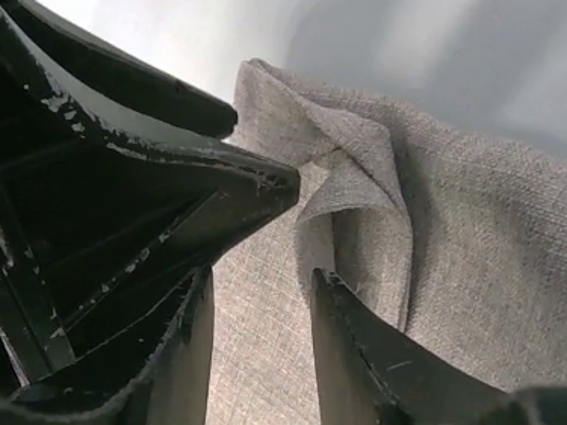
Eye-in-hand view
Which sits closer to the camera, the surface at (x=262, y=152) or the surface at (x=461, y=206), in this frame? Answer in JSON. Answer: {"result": "surface at (x=461, y=206)"}
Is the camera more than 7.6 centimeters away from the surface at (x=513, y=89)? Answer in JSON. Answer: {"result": true}
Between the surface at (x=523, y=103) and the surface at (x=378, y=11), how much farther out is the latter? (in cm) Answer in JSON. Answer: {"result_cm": 3.1}
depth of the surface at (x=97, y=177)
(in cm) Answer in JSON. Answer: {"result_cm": 11.2}
